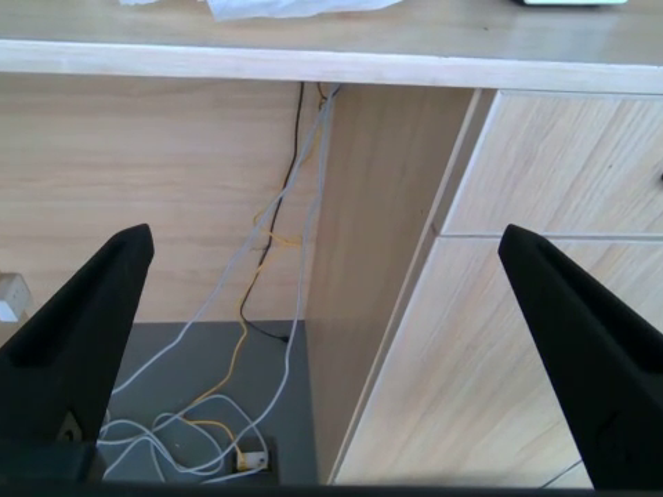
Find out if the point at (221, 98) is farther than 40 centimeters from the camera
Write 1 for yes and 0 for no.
1
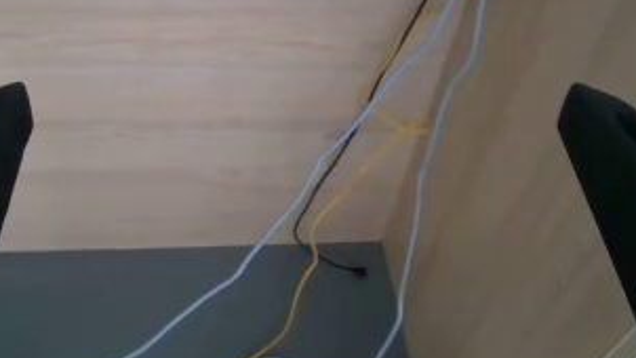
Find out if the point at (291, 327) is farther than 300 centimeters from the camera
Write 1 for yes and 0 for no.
0
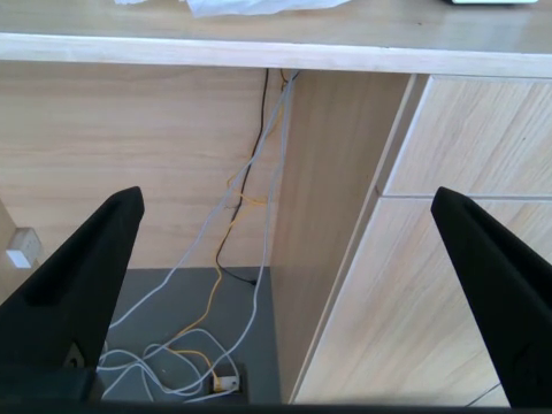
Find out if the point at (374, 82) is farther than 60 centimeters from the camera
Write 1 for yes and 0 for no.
0
